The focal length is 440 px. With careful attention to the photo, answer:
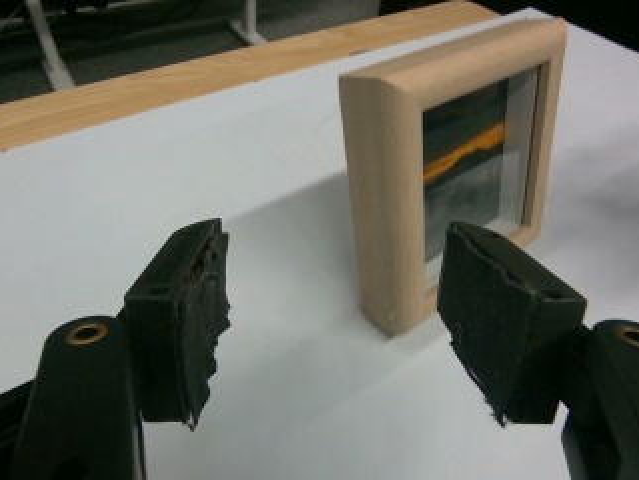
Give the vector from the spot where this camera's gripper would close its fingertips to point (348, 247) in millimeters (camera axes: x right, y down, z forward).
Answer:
(14, -3, 146)

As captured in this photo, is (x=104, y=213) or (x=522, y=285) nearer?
(x=522, y=285)

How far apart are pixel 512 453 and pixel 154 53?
5.896 feet

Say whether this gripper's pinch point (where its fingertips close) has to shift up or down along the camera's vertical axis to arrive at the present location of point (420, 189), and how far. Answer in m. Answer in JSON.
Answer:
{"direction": "up", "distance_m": 0.028}

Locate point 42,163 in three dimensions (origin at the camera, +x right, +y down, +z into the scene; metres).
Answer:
(-0.186, -0.052, 0.279)

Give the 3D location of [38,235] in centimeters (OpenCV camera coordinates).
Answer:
(-16.2, -0.3, 23.9)

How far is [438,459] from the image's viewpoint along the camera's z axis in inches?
7.33

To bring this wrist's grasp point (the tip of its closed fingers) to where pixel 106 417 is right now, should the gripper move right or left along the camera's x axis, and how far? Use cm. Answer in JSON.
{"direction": "left", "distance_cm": 2.9}

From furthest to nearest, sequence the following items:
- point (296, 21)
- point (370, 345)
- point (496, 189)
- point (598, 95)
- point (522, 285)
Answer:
point (296, 21) → point (598, 95) → point (496, 189) → point (370, 345) → point (522, 285)

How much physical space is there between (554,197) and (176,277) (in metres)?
0.305

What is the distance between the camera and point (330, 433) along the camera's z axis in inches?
7.39

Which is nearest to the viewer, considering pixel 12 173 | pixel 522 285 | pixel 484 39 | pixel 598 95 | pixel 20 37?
pixel 522 285

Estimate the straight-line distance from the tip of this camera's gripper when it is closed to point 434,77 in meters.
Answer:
0.097

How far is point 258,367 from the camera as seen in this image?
203 millimetres

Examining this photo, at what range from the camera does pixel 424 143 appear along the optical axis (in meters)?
0.193

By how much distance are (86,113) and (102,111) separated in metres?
0.013

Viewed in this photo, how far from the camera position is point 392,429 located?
0.192 m

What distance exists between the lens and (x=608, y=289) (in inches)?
10.29

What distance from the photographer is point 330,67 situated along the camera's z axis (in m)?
0.406

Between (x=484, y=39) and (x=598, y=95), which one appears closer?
(x=484, y=39)

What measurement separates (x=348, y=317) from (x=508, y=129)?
0.127 m

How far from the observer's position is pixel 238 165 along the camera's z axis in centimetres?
29.8

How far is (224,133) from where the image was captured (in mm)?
321

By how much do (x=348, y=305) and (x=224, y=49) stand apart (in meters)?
1.714

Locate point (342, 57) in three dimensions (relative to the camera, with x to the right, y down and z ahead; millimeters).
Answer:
(23, -194, 461)

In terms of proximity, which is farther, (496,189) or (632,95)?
(632,95)

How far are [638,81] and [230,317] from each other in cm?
47.5
